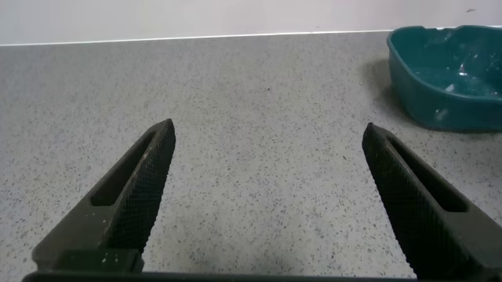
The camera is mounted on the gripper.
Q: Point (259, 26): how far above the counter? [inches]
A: 0.7
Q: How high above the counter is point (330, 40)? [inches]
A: 0.0
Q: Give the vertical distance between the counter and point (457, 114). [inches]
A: 1.5
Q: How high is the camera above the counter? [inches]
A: 10.2
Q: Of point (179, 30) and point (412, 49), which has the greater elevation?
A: point (412, 49)
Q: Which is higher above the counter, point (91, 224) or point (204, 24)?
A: point (91, 224)
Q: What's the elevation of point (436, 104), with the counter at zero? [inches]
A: 1.9
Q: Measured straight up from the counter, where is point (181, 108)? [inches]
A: 0.0
